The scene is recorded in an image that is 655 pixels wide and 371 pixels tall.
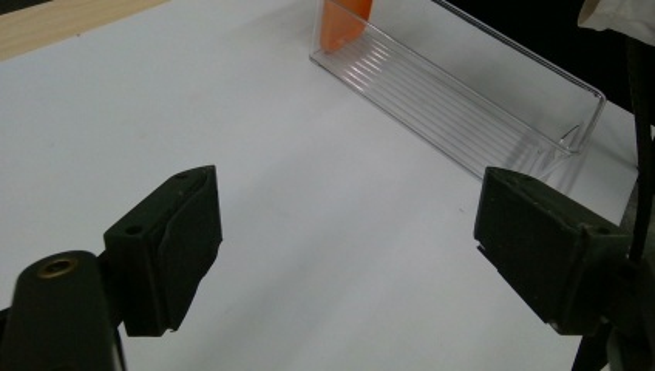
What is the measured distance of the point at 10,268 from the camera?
0.207 meters

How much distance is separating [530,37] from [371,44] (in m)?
0.249

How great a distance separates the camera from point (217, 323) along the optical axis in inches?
8.30

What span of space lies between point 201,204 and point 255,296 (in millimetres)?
155

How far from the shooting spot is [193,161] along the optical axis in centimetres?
27.0

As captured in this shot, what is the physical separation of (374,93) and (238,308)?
0.242 m

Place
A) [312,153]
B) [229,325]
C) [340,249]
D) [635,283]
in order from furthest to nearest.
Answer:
[312,153], [340,249], [229,325], [635,283]

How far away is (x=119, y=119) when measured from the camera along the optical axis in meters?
0.279

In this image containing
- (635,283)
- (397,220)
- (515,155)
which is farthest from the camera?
(515,155)

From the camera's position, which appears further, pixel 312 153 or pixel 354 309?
pixel 312 153

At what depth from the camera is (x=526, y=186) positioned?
3.38 inches

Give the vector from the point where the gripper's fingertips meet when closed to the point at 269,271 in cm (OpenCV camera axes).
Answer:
(-5.0, 5.8, 12.3)

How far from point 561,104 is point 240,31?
1.250 feet

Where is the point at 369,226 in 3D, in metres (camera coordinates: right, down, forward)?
(0.033, 0.032, 0.266)

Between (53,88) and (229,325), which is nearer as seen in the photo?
(229,325)

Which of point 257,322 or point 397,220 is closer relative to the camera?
point 257,322

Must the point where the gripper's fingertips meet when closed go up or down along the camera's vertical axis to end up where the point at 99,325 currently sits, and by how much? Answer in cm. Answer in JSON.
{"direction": "down", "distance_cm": 1.9}

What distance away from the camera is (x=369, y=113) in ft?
1.092

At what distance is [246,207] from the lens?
0.257 m

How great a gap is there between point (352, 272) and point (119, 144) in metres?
0.210

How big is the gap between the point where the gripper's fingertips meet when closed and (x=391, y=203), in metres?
0.176

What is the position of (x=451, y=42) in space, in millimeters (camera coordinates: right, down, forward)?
(156, -181, 421)

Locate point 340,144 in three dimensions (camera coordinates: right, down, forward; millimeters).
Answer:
(12, -38, 306)

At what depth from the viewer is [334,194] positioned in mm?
277

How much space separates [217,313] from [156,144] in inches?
5.76

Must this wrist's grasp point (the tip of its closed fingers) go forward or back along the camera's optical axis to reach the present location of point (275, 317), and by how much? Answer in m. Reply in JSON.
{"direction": "forward", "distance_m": 0.107}

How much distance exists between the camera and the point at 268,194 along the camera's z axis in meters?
0.266
